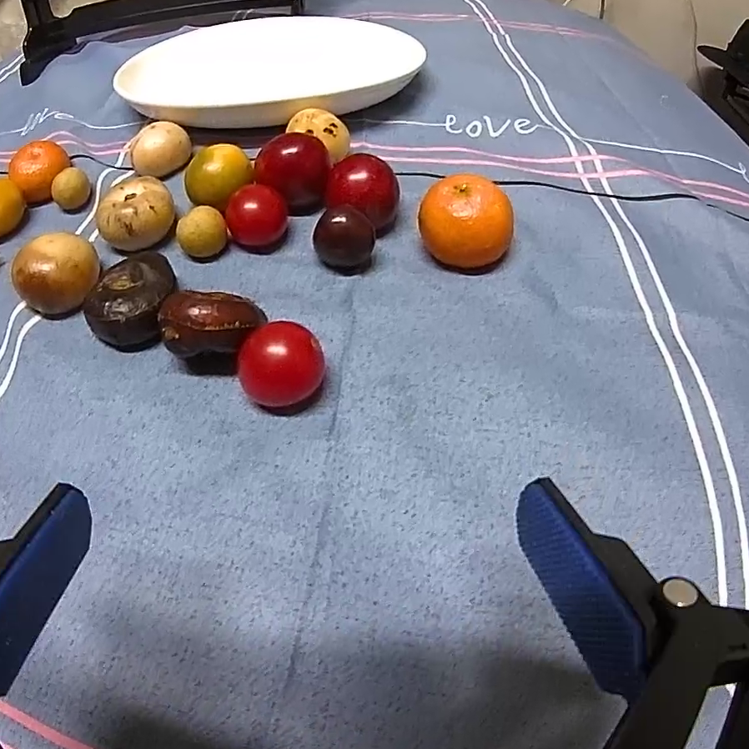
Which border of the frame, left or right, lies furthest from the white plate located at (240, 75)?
right
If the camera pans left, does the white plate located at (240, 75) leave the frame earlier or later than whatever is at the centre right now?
later
